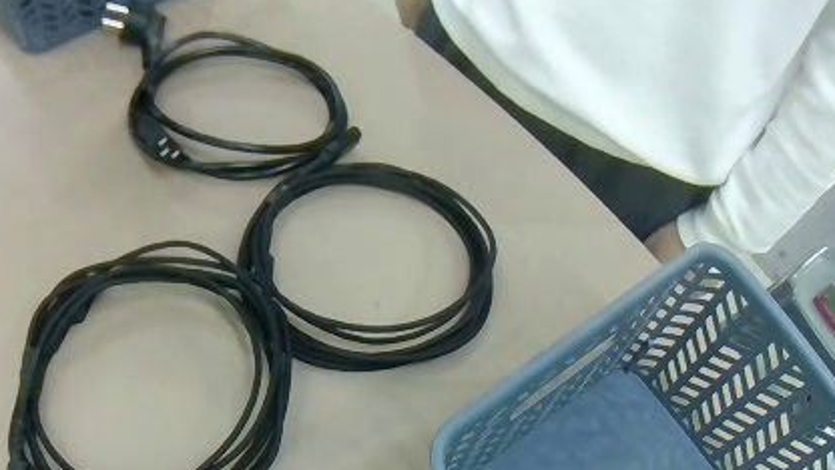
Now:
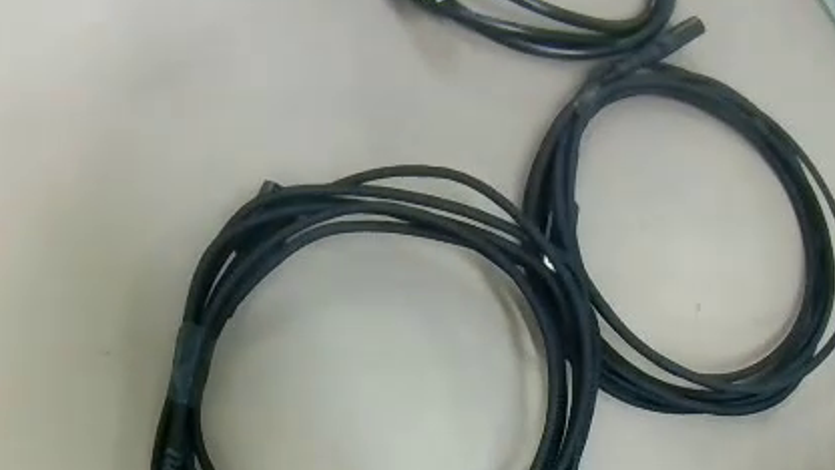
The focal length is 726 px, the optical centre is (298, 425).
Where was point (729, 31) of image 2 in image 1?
[385, 128]
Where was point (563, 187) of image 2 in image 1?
[259, 251]
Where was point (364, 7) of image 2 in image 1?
[136, 172]
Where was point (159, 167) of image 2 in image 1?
[15, 276]
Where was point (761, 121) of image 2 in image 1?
[412, 178]
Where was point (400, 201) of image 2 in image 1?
[146, 262]
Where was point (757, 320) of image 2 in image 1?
[429, 302]
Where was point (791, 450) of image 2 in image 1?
[482, 382]
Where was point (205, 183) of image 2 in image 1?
[42, 281]
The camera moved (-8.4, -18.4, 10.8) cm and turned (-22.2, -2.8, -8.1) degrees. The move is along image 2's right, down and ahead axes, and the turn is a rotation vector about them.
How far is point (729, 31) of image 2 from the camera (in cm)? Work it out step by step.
Match in image 1: (385, 128)
Lens distortion: too large to triangulate
Depth by eye ≈ 28.5 cm
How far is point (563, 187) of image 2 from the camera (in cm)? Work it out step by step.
Match in image 1: (259, 251)
Lens distortion: too large to triangulate
Depth by eye ≈ 26.9 cm
